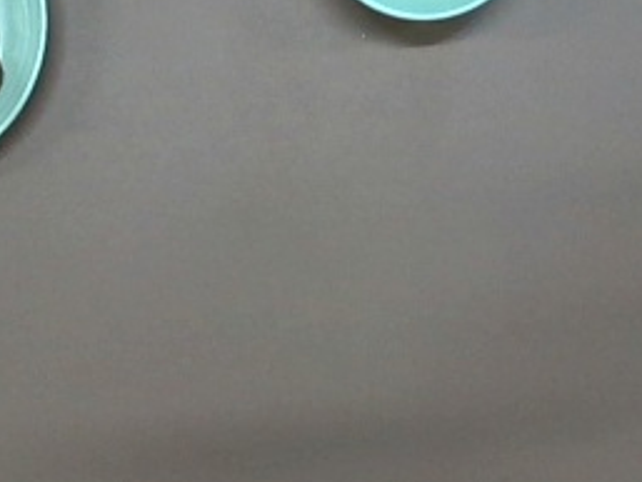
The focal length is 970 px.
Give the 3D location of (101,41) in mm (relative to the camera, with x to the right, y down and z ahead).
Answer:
(-141, -128, 627)

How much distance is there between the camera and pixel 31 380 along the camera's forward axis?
0.64 m

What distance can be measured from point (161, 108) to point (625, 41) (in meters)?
0.30

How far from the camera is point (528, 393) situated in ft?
2.10

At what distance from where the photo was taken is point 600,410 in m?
0.64

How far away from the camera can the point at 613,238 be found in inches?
25.03

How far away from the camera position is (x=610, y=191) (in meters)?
0.64

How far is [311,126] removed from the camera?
2.070ft

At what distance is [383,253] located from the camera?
0.63 metres

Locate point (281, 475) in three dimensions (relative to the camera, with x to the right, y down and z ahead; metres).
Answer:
(-0.027, 0.157, 0.639)

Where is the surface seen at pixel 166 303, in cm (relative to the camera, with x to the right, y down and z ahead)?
(-10.2, 4.1, 63.4)

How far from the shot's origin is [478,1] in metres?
0.57

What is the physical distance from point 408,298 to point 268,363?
10.1 centimetres

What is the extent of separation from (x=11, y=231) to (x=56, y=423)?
0.13 metres

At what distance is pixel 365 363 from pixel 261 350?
7.0 centimetres

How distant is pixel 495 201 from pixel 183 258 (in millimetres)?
207

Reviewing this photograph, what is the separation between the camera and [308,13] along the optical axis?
2.061ft

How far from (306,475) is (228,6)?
0.31 metres
